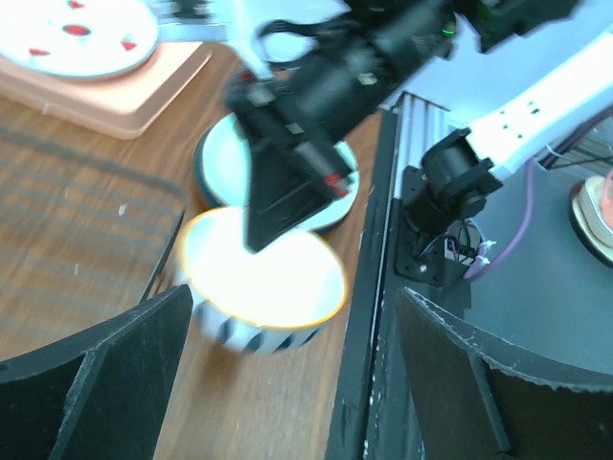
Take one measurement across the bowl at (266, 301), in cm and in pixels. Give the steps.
Physical span ≈ 10.5 cm
Opposite edges: (176, 256), (335, 314)
Apparent span = √((335 − 176)² + (314 − 256)²) = 169 px
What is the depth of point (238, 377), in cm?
36.8
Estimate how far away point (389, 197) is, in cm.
56.0
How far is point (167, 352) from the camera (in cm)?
12.3
